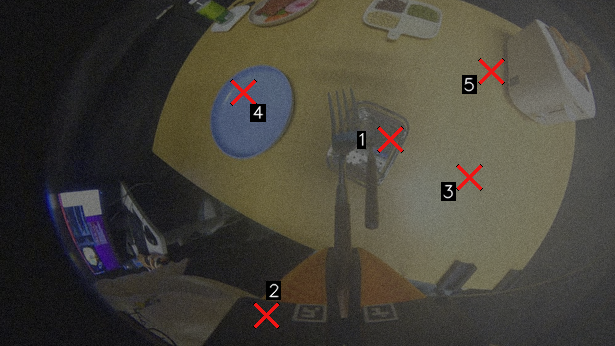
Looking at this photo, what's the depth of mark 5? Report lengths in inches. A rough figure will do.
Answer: 8
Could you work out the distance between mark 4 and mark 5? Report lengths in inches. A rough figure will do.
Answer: 20
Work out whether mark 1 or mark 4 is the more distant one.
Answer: mark 4
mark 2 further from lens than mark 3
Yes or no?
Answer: No
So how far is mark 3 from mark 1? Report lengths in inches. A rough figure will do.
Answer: 6
